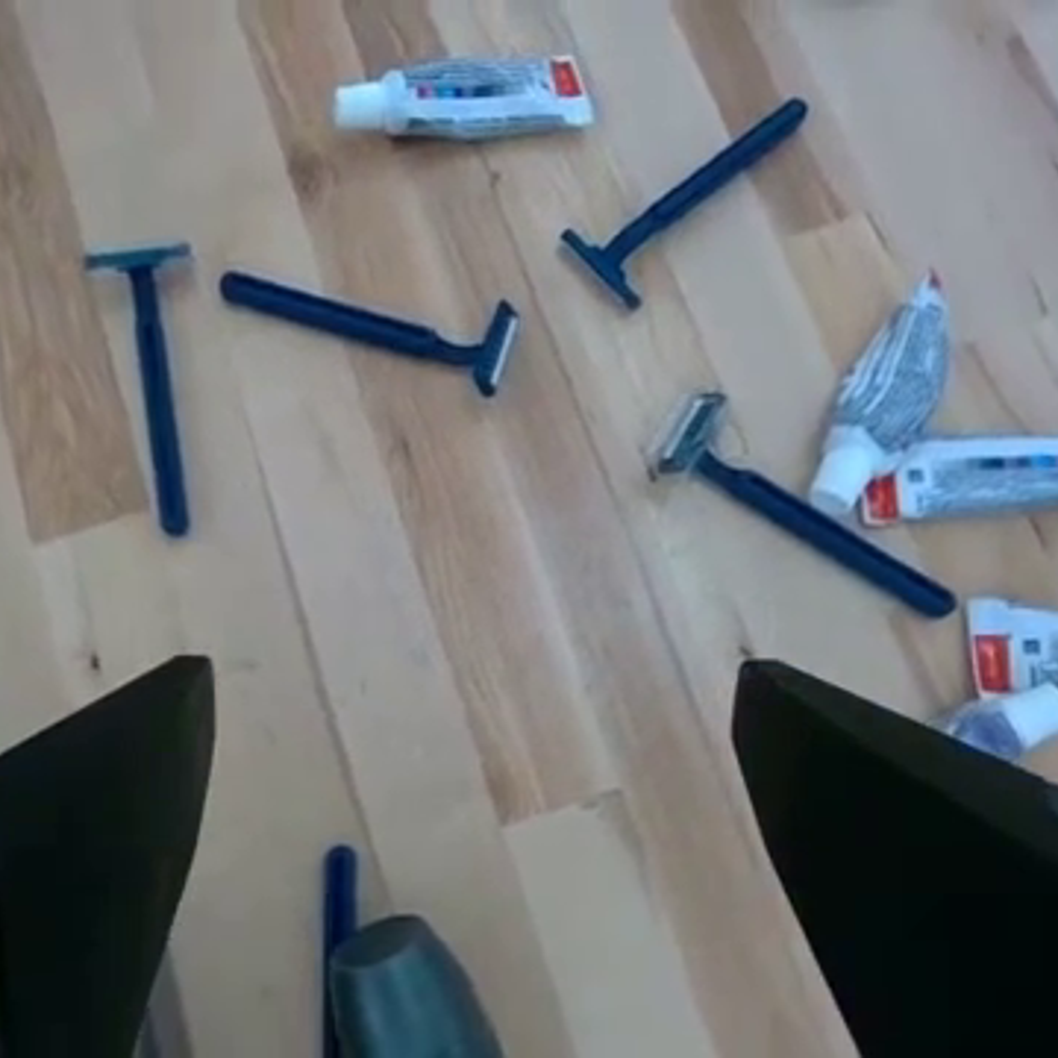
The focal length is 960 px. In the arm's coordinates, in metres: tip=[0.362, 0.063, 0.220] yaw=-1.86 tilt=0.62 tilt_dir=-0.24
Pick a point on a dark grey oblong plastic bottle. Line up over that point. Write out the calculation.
Dark grey oblong plastic bottle: pixel (407, 1009)
Where the gripper would land: (439, 758)
Offset right in the image ≈ -0.011 m
Offset up in the image ≈ -0.072 m
Image right, in the arm's axes = (cos(yaw), sin(yaw)) = (cos(-1.86), sin(-1.86)) = (-0.285, -0.958)
Image up, in the arm's axes = (-sin(yaw), cos(yaw)) = (0.958, -0.285)
Move = offset right × image right + offset up × image up = -0.011 × (-0.285, -0.958) + (-0.072) × (0.958, -0.285) = (-0.066, 0.031) m
New position = tip + move = (0.362, 0.063) + (-0.066, 0.031) = (0.296, 0.094) m
Length of the move = √((-0.066)² + 0.031²) = 0.073 m
Lined up already (within 0.02 m)? 0.073 ≥ 0.02, so no
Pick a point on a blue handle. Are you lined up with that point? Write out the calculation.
Blue handle: pixel (774, 130)
Where the gripper would land: (439, 758)
Offset right in the image ≈ 0.135 m
Offset up in the image ≈ 0.243 m
Image right, in the arm's axes = (cos(yaw), sin(yaw)) = (cos(-1.86), sin(-1.86)) = (-0.285, -0.958)
Image up, in the arm's axes = (-sin(yaw), cos(yaw)) = (0.958, -0.285)
Move = offset right × image right + offset up × image up = 0.135 × (-0.285, -0.958) + 0.243 × (0.958, -0.285) = (0.194, -0.199) m
New position = tip + move = (0.362, 0.063) + (0.194, -0.199) = (0.556, -0.136) m
Length of the move = √(0.194² + (-0.199)²) = 0.278 m
Lined up (within 0.02 m)? 0.278 ≥ 0.02, so no
